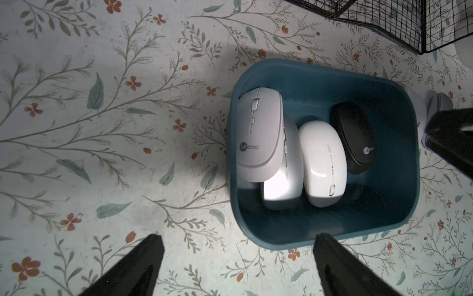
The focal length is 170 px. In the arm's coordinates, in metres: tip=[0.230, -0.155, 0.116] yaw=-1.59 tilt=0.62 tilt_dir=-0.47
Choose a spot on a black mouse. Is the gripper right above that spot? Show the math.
Black mouse: pixel (354, 138)
Going straight down, the gripper lands at: (208, 200)
Error right in the image: about 0.192 m
Error up in the image: about 0.072 m
Image right, in the arm's axes = (cos(yaw), sin(yaw)) = (cos(-1.59), sin(-1.59)) = (-0.019, -1.000)
Image up, in the arm's axes = (-sin(yaw), cos(yaw)) = (1.000, -0.019)
Move = error right * image right + error up * image up = 0.192 * (-0.019, -1.000) + 0.072 * (1.000, -0.019) = (0.068, -0.193) m
Target = tip + move = (0.230, -0.155) + (0.068, -0.193) = (0.298, -0.348) m
Length of the move = sqrt(0.068^2 + (-0.193)^2) = 0.205 m
Lined up (within 0.02 m)? 0.205 >= 0.02, so no
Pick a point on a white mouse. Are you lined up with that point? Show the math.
White mouse: pixel (258, 136)
Going straight down, the gripper lands at: (208, 200)
Error right in the image: about 0.041 m
Error up in the image: about 0.067 m
Image right, in the arm's axes = (cos(yaw), sin(yaw)) = (cos(-1.59), sin(-1.59)) = (-0.019, -1.000)
Image up, in the arm's axes = (-sin(yaw), cos(yaw)) = (1.000, -0.019)
Move = error right * image right + error up * image up = 0.041 * (-0.019, -1.000) + 0.067 * (1.000, -0.019) = (0.066, -0.042) m
Target = tip + move = (0.230, -0.155) + (0.066, -0.042) = (0.296, -0.197) m
Length of the move = sqrt(0.066^2 + (-0.042)^2) = 0.078 m
Lined up (within 0.02 m)? 0.078 >= 0.02, so no
